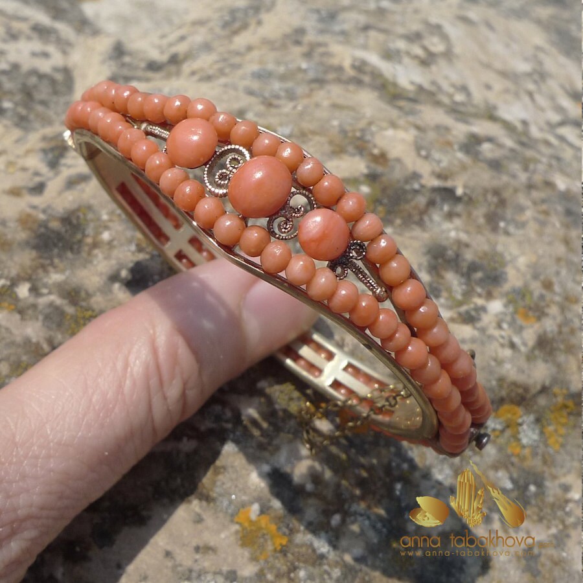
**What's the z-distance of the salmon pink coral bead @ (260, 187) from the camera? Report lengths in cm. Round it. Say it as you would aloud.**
ten centimetres

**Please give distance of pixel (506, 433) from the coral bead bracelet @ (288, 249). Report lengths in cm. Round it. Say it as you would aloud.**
five centimetres

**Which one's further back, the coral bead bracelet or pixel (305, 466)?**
pixel (305, 466)

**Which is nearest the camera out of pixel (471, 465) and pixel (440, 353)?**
pixel (440, 353)

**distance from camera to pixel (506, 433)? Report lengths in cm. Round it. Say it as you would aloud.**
thirteen centimetres

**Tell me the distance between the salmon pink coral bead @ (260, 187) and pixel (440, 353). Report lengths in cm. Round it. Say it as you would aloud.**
three centimetres

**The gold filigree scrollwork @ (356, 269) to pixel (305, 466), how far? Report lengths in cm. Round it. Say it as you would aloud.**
four centimetres

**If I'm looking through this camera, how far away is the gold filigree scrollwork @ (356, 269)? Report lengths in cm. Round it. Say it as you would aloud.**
ten centimetres

